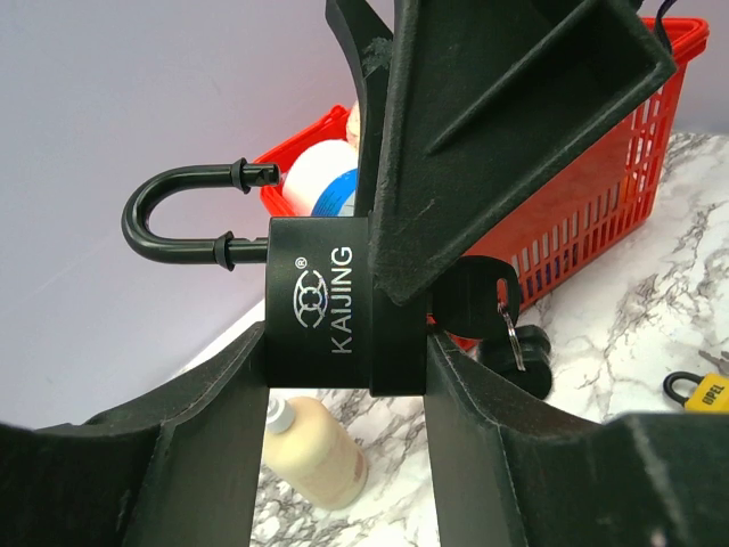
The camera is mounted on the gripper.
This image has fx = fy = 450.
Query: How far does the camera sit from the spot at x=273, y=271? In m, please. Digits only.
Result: 0.132
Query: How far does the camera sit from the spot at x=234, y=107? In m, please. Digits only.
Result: 0.664
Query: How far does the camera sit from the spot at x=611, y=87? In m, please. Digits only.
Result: 0.105
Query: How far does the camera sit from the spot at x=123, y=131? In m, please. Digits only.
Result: 0.587
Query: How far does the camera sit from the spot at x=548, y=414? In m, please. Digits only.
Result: 0.076
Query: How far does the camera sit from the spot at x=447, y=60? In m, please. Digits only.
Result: 0.107
